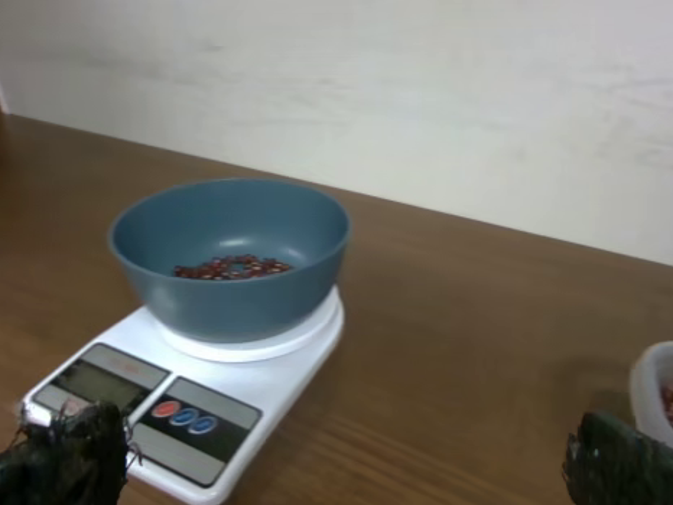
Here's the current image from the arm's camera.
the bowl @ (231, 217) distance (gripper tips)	0.34 meters.
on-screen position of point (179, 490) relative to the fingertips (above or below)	Below.
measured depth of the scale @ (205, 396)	0.30 meters.
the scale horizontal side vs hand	Left.
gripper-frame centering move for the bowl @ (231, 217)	Left: 0.11 meters / down: 0.07 meters.
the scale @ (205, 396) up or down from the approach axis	Down.
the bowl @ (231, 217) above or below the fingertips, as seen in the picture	Above.
